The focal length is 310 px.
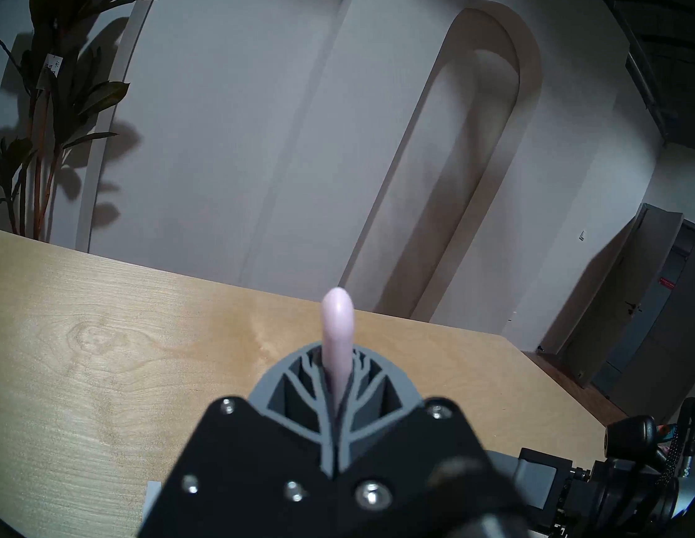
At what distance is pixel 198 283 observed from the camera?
463mm

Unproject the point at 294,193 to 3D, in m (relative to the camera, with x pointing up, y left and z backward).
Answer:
(0.407, 0.283, -1.618)

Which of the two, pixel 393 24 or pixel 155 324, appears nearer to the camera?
pixel 155 324

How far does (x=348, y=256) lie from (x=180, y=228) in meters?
0.986

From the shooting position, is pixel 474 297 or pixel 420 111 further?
pixel 474 297

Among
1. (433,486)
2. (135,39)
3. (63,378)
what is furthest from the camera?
(135,39)

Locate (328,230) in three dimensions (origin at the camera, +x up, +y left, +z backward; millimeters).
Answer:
(226, 106, -1779)

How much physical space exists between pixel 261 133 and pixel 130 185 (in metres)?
0.738

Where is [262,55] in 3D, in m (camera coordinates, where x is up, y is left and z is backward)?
(1.058, 0.420, -1.363)

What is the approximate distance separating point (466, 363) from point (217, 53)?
1662mm

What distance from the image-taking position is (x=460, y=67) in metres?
1.776

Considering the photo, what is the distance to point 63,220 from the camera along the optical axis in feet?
4.108

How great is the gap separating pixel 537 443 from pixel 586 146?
270.5cm

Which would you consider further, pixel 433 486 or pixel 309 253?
pixel 309 253

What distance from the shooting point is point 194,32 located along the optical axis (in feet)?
4.011

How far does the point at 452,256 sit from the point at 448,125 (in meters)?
0.957

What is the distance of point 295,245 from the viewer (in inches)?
69.25

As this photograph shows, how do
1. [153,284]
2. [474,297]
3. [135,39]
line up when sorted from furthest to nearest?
[474,297]
[135,39]
[153,284]

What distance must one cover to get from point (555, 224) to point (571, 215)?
457 mm

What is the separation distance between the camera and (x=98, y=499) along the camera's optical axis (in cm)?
16.2

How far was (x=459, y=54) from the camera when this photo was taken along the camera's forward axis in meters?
1.732

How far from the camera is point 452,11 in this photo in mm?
1398

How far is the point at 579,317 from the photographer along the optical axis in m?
3.590
